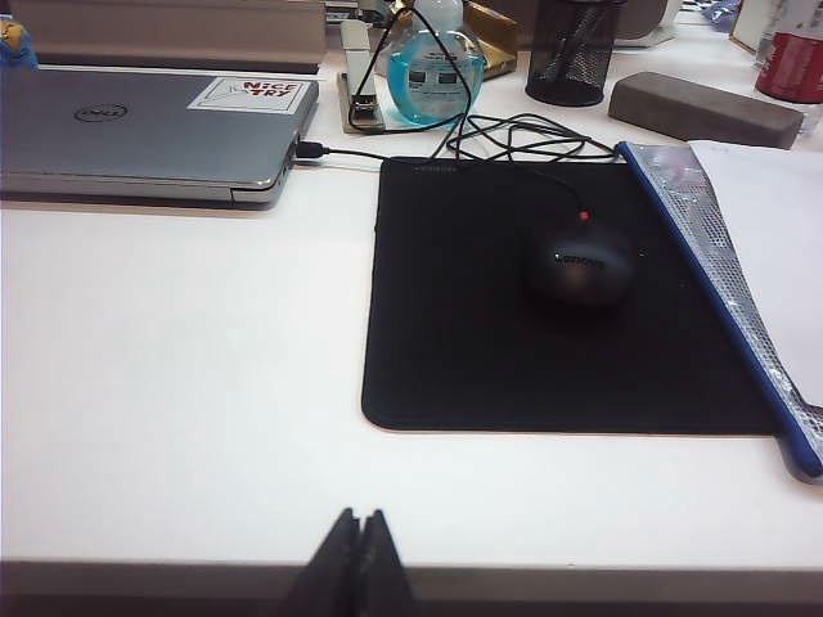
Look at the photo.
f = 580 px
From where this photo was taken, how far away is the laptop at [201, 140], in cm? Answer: I'd say 44.3 centimetres.
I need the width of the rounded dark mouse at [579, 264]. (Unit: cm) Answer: roughly 5.8 centimetres
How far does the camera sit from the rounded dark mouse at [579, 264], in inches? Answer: 12.5 inches, roughly.
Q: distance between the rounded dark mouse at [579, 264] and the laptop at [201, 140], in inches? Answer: That's roughly 11.8 inches.
